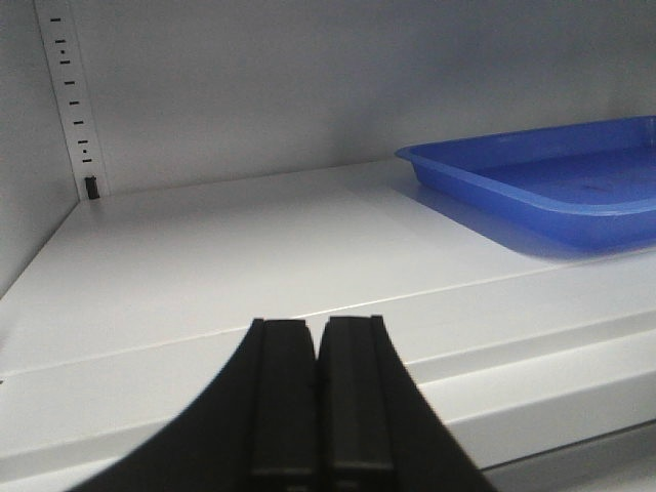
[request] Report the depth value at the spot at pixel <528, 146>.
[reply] ~20.5 in
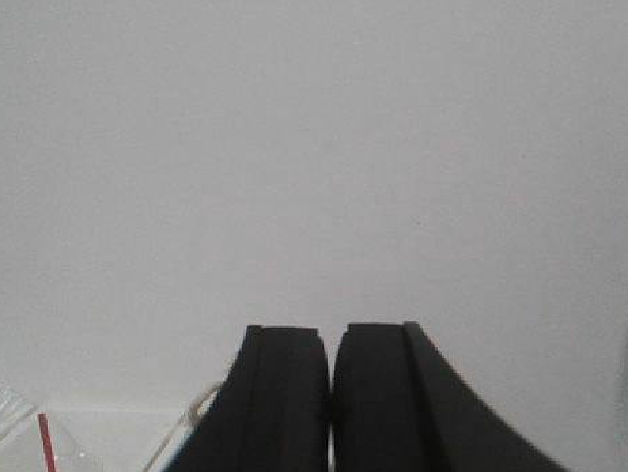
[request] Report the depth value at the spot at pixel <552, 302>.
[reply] ~24.9 in
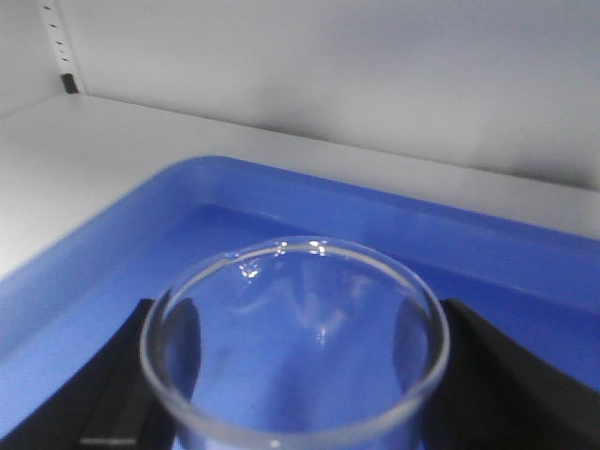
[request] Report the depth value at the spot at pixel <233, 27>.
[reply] ~16.1 in
